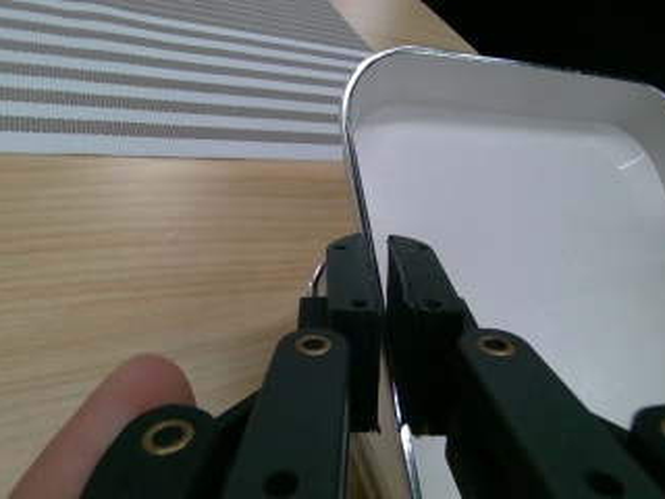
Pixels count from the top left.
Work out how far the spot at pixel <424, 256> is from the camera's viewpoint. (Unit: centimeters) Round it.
10 centimeters
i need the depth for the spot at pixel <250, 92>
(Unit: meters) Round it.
0.28 meters
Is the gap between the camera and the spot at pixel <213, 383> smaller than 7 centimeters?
no
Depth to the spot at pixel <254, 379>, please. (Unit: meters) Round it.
0.16 meters
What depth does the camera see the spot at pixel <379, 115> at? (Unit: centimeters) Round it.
17 centimeters
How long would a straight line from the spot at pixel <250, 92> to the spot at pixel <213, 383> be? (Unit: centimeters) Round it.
19 centimeters
